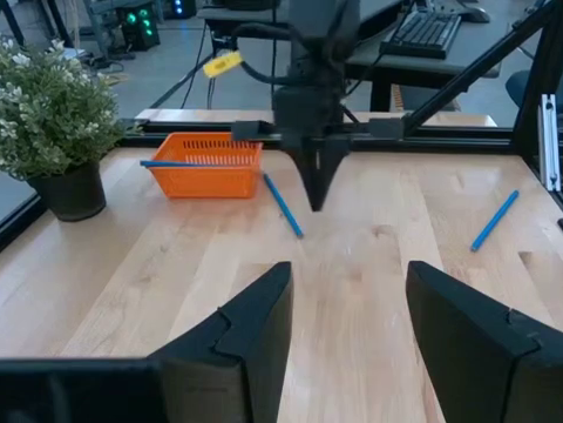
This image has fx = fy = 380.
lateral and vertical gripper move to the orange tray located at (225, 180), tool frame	Left: 140 mm, down: 79 mm.
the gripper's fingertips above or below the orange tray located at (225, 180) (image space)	Below.
